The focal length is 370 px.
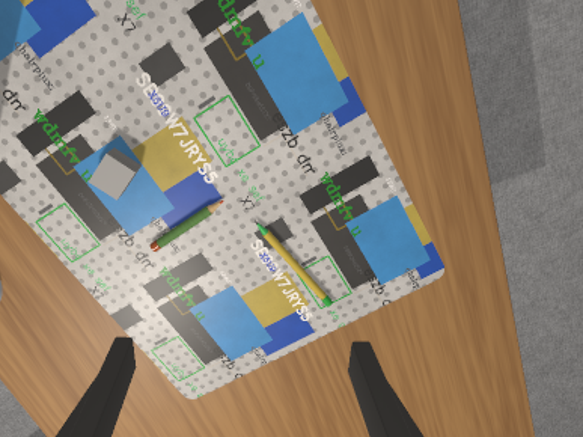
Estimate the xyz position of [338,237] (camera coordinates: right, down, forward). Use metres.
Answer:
(0.051, 0.020, 0.440)

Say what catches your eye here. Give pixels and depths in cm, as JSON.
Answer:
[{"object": "pen", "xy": [294, 264], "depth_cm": 43.6}, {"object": "block", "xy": [115, 174], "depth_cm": 34.4}, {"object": "marker", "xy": [184, 226], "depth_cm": 39.5}]

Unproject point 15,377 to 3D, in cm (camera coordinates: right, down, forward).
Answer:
(-37.0, 21.3, 45.7)

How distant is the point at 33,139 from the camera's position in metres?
0.342

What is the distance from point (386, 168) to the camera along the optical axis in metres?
0.414

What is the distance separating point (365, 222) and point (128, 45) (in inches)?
12.31

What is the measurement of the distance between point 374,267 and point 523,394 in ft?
1.011

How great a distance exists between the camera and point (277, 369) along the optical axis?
50.9 centimetres

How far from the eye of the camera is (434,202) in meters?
0.440

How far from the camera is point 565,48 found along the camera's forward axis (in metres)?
1.178

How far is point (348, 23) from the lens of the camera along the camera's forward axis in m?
0.349

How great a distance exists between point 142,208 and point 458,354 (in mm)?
450

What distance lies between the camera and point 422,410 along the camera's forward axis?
1.875 ft

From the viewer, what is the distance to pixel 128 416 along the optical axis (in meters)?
0.509
